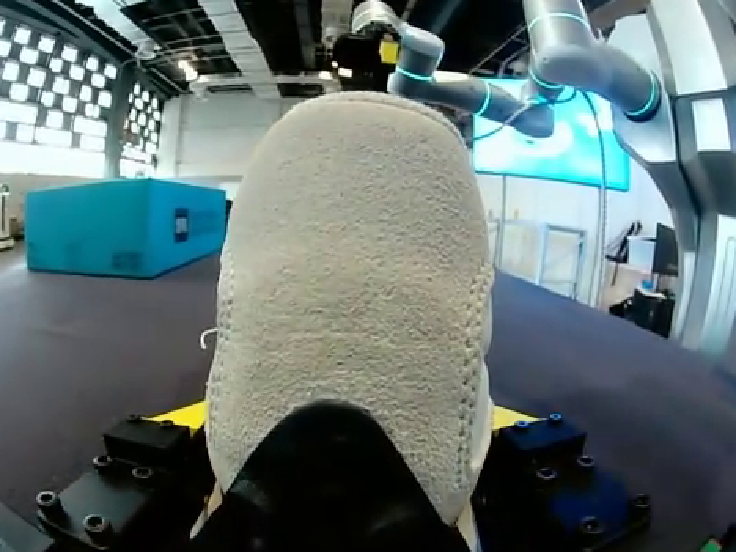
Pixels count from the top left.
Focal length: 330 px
[request] What distance is point (419, 69) from the camera at in inches? Tell me briefly.
[reply] 24.5 inches or so.
[request] I'd like to know which is nearer the camera: point (172, 290) or point (150, 162). Answer in a sentence.
[reply] Point (172, 290) sits closer.
[request] For point (110, 148) and point (261, 103), whose distance to the camera is larger? Answer in a sentence.
[reply] I think point (261, 103).
[request] Is point (191, 342) more remote from the camera than point (485, 505)? True or false?
[reply] True
